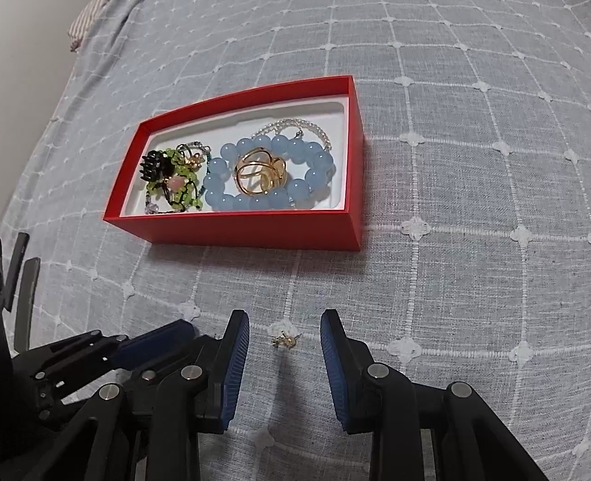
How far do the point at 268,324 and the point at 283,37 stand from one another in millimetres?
328

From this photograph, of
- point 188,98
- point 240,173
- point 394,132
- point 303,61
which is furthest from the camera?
point 188,98

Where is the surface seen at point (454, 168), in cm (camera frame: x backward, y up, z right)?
(-16.2, 4.8, 10.7)

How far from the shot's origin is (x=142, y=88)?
1.201 ft

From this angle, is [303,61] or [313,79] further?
[303,61]

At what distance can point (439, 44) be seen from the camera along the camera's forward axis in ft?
0.692

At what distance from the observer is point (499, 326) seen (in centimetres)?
11.9

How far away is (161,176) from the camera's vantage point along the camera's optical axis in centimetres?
18.7

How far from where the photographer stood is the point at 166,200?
186 millimetres

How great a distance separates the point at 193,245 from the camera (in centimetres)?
20.6

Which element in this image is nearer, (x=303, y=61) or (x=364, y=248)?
(x=364, y=248)

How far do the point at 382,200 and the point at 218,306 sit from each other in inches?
5.05

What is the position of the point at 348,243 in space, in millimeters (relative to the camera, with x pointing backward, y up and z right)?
(-153, -1, 29)

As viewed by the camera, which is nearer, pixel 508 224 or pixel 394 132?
pixel 508 224

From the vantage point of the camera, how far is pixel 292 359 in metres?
0.153

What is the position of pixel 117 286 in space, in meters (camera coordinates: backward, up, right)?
(-0.216, -0.041, -0.162)

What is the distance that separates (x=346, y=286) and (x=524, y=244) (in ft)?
0.381

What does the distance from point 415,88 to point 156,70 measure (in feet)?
1.381

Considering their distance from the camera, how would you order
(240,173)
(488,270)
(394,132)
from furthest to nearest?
(394,132)
(240,173)
(488,270)

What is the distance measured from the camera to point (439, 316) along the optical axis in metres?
0.134

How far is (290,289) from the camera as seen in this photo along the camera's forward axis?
0.559 ft

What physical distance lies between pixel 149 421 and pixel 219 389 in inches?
0.96

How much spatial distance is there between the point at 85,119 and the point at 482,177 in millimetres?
679
